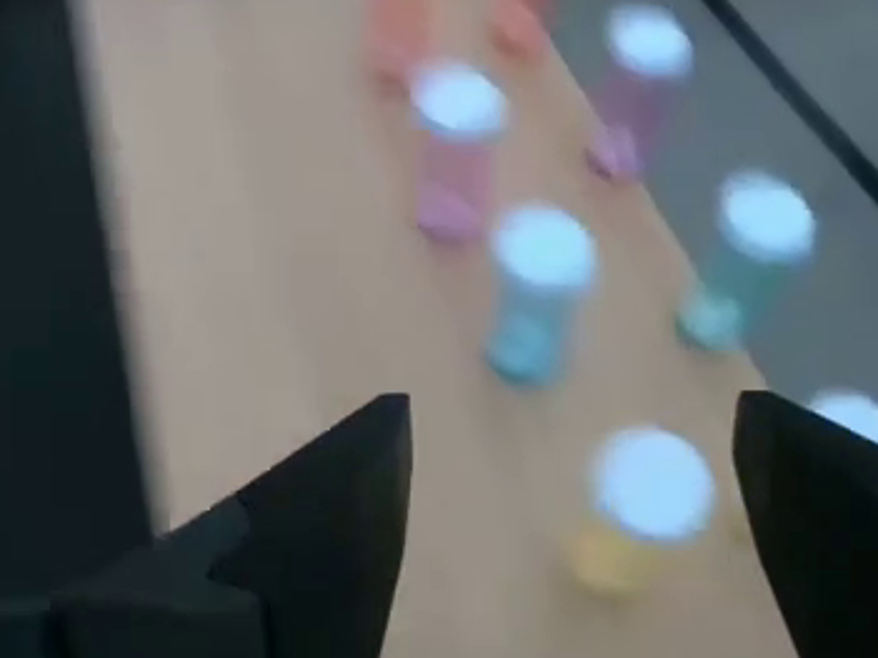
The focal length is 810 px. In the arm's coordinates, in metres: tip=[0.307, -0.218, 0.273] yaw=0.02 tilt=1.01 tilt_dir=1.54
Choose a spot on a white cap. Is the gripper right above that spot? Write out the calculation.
White cap: pixel (654, 476)
Spot straight below the gripper: (489, 656)
Offset right in the image ~ 0.034 m
Offset up in the image ~ 0.025 m
Image right, in the arm's axes = (cos(yaw), sin(yaw)) = (cos(0.02), sin(0.02)) = (1.000, 0.020)
Image up, in the arm's axes = (-sin(yaw), cos(yaw)) = (-0.020, 1.000)
Move = offset right * image right + offset up * image up = 0.034 * (1.000, 0.020) + 0.025 * (-0.020, 1.000) = (0.034, 0.026) m
New position = tip + move = (0.307, -0.218) + (0.034, 0.026) = (0.341, -0.192) m
Distance to move = sqrt(0.034**2 + 0.026**2) = 0.043 m
Lined up (within 0.02 m)? 0.043 >= 0.02, so no
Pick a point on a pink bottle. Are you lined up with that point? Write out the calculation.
Pink bottle: pixel (459, 103)
Spot straight below the gripper: (489, 656)
Offset right in the image ~ -0.015 m
Offset up in the image ~ 0.146 m
Image right, in the arm's axes = (cos(yaw), sin(yaw)) = (cos(0.02), sin(0.02)) = (1.000, 0.020)
Image up, in the arm's axes = (-sin(yaw), cos(yaw)) = (-0.020, 1.000)
Move = offset right * image right + offset up * image up = -0.015 * (1.000, 0.020) + 0.146 * (-0.020, 1.000) = (-0.018, 0.146) m
New position = tip + move = (0.307, -0.218) + (-0.018, 0.146) = (0.289, -0.072) m
Distance to move = sqrt((-0.018)**2 + 0.146**2) = 0.147 m
Lined up (within 0.02 m)? 0.147 >= 0.02, so no
